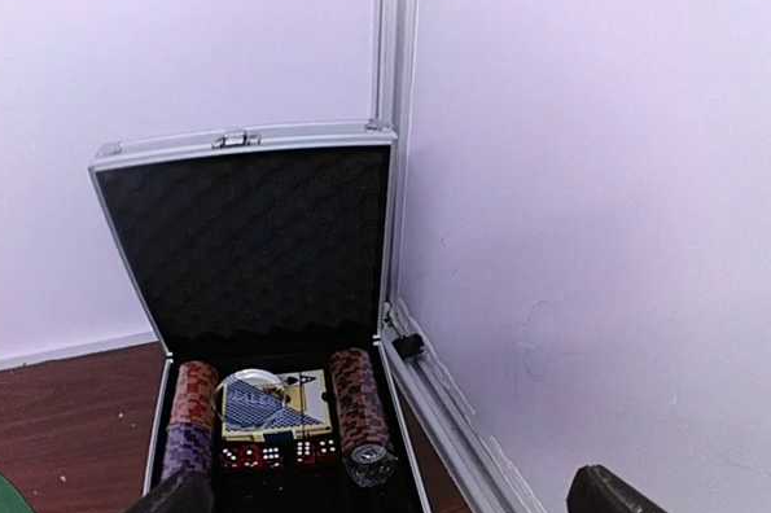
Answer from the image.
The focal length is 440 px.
Operator: Turning the camera which way, right or left, would succeed in moving the red chip roll located at (197, 382) toward the centre of the frame?
Robot: Left.
Operator: To push the purple chip roll located at (188, 450) away from the gripper, which side of it should your hand go on, right or left, as seen from the camera?
Robot: Right.
